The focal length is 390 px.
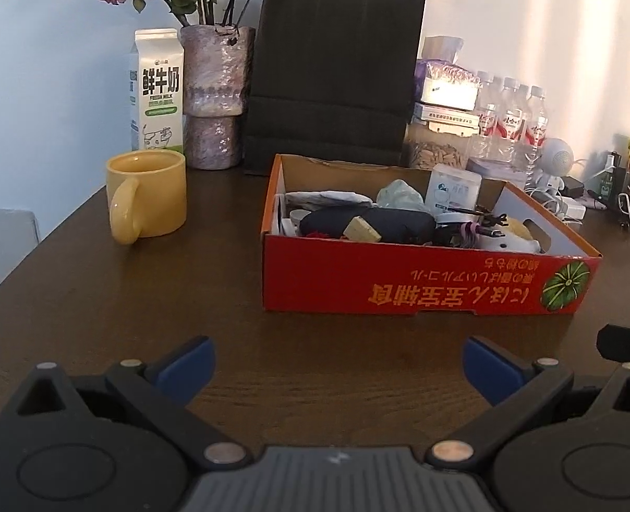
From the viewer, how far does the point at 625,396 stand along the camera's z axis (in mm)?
69

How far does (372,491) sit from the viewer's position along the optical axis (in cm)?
5.0

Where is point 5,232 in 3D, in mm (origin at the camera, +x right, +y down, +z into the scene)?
(-826, -53, 792)

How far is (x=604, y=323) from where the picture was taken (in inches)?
13.46

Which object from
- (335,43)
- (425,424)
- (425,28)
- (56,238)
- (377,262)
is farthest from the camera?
(425,28)

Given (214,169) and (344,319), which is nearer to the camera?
(344,319)

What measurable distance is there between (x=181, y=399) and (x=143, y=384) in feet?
0.092

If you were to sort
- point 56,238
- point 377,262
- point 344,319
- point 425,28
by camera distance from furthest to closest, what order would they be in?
point 425,28 > point 56,238 > point 344,319 > point 377,262

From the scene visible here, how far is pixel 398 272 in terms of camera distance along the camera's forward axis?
30.9 cm

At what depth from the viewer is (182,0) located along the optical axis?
0.490 meters

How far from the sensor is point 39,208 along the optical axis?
0.771 metres

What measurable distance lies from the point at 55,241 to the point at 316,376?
1.128ft

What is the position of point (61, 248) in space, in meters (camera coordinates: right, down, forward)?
(-0.289, -0.006, 0.375)

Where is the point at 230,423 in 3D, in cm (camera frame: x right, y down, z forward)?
(-5.4, 10.4, 22.4)

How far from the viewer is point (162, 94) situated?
522mm

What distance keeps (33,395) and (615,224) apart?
0.910 metres

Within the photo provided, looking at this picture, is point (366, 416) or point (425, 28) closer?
point (366, 416)

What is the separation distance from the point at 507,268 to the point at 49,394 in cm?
33.4

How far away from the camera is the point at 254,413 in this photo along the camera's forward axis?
0.764 feet

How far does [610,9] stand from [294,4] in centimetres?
73.3

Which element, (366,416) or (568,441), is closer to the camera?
(568,441)

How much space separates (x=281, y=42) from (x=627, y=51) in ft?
2.682

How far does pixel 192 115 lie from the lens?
0.582 m
